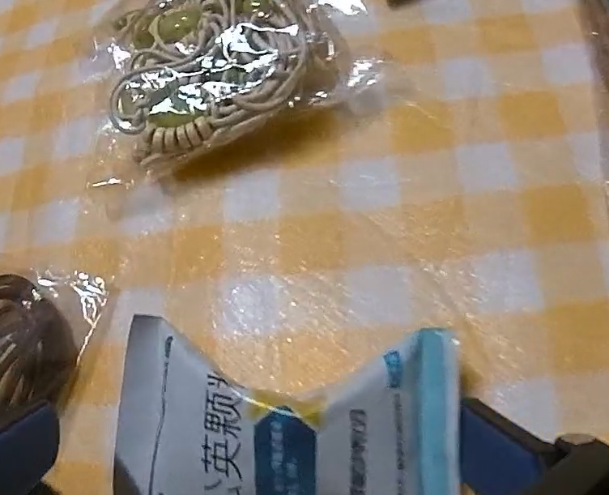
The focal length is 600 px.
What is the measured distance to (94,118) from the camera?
23.1 cm

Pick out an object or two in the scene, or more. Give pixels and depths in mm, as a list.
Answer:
- white sachet [287,462]: 136 mm
- checked cloth [408,211]: 184 mm

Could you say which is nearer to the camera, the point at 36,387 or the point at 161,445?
the point at 161,445

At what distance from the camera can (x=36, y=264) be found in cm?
20.8

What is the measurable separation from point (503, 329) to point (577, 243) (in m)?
0.04

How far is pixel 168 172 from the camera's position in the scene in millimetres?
207

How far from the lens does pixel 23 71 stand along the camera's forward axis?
0.26m

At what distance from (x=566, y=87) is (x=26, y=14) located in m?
0.26

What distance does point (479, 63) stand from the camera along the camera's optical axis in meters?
0.20

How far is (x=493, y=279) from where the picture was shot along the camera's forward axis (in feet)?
0.55

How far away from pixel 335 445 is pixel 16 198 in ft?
0.55

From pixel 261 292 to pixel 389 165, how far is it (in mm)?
58

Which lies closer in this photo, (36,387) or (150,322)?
(150,322)

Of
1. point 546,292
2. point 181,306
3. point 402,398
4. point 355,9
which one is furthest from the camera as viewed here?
point 355,9

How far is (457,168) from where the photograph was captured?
0.19 metres

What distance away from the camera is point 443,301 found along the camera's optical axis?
0.556 feet

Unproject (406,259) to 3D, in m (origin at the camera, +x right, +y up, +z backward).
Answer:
(0.030, -0.004, -0.178)

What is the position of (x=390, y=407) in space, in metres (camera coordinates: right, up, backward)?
(0.021, -0.038, -0.138)
